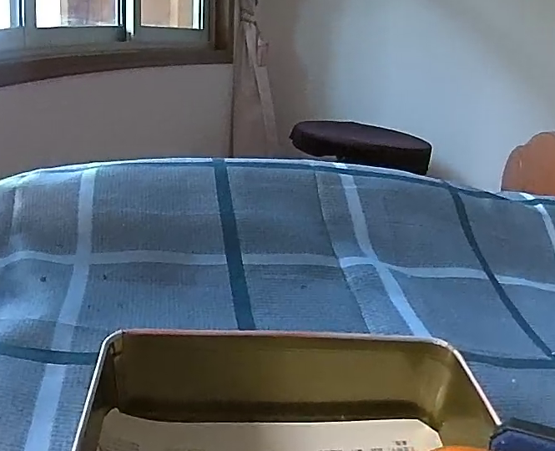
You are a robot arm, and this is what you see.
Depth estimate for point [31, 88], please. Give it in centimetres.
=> About 126.2 cm.
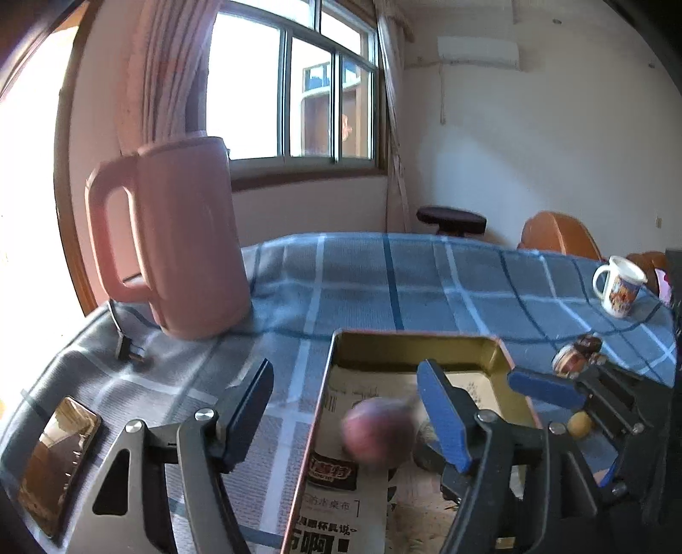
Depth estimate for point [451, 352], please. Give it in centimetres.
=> About 21.7 cm.
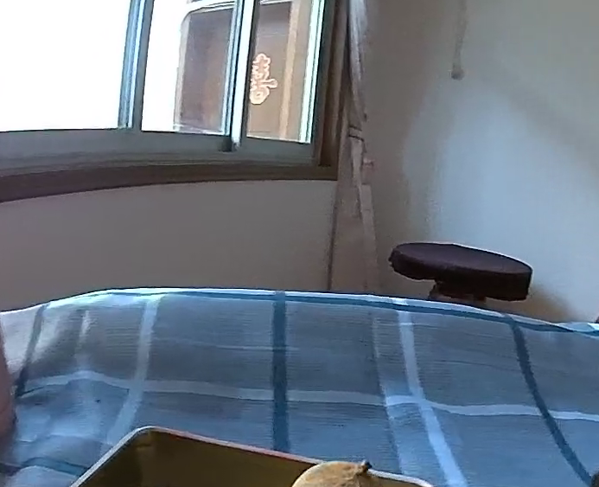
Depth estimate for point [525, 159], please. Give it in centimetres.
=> About 242.8 cm.
